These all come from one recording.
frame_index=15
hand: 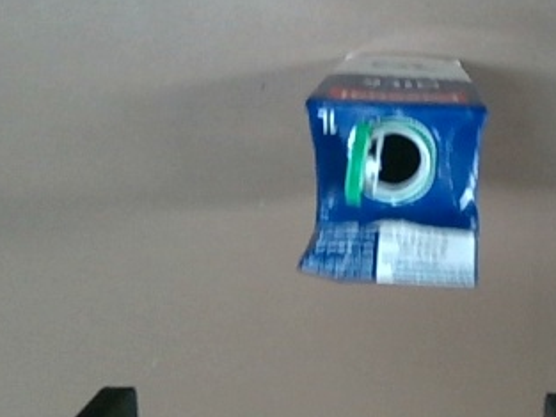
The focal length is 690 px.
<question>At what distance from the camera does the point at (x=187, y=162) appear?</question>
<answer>19.3 inches</answer>
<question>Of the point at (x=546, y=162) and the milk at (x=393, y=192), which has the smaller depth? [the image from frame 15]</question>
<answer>The milk at (x=393, y=192)</answer>
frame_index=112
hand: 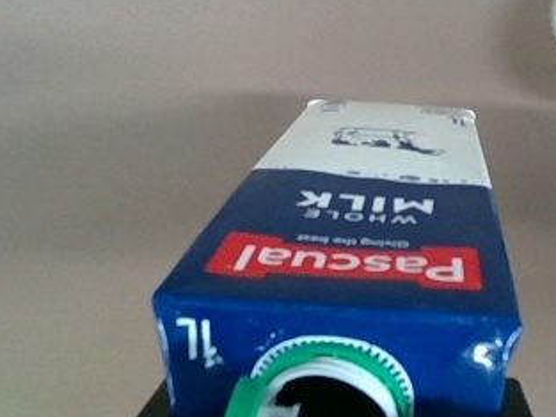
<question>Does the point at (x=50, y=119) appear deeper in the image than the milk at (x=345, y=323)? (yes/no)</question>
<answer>Yes</answer>
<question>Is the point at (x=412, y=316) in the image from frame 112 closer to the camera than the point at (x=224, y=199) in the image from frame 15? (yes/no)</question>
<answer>Yes</answer>
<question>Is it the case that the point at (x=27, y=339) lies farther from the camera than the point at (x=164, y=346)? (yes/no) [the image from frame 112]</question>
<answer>Yes</answer>
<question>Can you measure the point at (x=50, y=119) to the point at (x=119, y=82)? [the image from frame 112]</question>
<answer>2.2 inches</answer>
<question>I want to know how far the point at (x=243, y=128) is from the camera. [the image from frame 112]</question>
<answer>18.5 inches</answer>
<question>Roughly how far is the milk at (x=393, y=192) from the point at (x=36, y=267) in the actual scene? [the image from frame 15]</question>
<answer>13.8 inches</answer>
